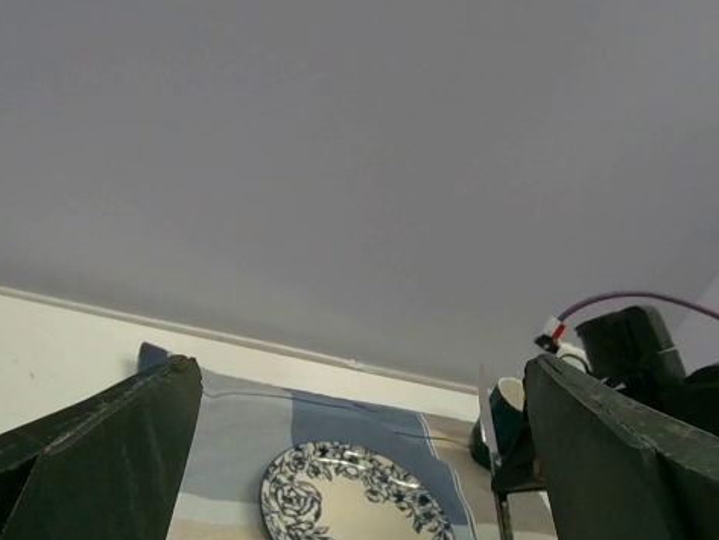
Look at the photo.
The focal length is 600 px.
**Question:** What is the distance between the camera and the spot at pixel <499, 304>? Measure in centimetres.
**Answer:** approx. 93.0 cm

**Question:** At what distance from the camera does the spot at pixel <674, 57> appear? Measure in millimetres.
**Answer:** approx. 784 mm

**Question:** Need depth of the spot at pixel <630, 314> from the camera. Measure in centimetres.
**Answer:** approx. 50.9 cm

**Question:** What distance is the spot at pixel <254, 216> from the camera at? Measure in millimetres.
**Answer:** approx. 772 mm

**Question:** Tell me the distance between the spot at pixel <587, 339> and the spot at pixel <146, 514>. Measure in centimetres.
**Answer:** approx. 47.6 cm

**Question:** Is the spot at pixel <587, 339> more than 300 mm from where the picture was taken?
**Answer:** yes

